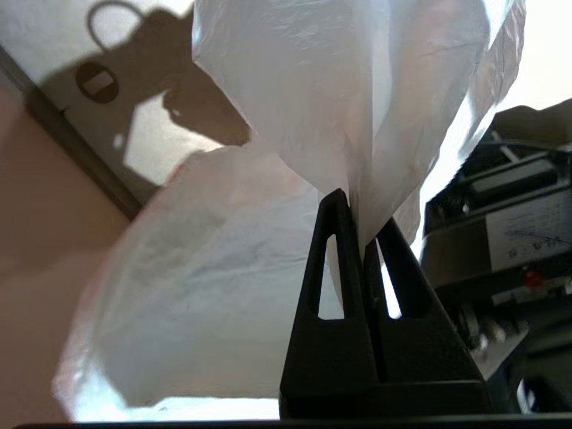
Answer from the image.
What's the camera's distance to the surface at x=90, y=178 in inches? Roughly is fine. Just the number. 27
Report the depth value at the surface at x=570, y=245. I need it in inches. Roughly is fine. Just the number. 16
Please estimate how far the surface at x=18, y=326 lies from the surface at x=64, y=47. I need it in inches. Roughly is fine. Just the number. 15
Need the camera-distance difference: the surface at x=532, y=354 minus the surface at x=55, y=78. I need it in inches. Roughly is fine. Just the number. -13
